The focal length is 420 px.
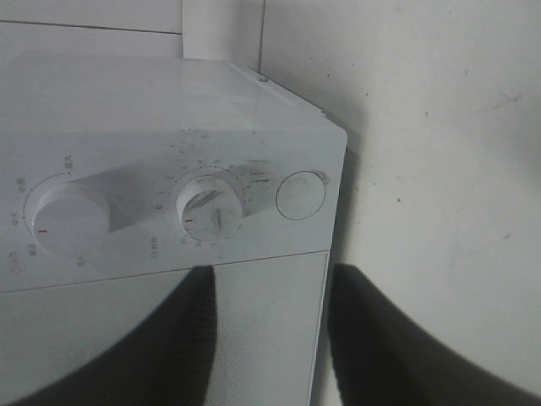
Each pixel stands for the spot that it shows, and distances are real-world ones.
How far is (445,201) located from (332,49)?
0.160m

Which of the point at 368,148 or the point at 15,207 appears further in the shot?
the point at 368,148

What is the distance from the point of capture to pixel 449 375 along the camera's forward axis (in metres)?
0.068

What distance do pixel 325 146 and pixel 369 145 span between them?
0.107 ft

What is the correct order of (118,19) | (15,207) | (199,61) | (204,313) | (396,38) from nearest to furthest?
(204,313), (15,207), (396,38), (199,61), (118,19)

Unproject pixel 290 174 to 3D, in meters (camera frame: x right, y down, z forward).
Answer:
(0.013, -0.008, 0.271)

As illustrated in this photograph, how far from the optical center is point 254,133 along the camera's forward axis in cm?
25.3

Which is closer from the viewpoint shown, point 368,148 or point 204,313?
point 204,313

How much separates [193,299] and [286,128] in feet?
0.586

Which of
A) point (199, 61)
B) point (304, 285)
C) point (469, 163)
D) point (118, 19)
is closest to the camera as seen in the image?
point (469, 163)

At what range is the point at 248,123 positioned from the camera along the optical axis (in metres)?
0.262

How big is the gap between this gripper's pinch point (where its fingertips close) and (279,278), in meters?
0.187

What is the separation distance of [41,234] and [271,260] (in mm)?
143

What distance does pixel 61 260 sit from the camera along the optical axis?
0.245 meters

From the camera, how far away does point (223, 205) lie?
0.806 ft

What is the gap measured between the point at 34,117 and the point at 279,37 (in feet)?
0.874

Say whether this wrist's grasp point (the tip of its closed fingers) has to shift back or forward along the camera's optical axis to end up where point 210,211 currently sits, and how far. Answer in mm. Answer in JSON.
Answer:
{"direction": "forward", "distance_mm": 124}

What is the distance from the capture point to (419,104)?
23.4 centimetres

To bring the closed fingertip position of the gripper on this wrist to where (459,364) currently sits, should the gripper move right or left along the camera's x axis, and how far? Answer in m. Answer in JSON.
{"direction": "right", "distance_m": 0.031}

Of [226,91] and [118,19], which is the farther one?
[118,19]

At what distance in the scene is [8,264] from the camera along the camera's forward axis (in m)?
0.236

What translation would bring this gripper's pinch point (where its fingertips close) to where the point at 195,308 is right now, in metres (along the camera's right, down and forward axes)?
(-0.017, -0.005, -0.028)

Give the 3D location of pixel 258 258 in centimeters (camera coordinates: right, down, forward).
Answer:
(-0.8, 4.9, 29.0)

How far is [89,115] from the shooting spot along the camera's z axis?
245 millimetres

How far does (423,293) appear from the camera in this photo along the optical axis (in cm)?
24.1

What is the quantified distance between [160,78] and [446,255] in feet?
0.911

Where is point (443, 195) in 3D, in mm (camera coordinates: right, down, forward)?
(90, 5, 220)
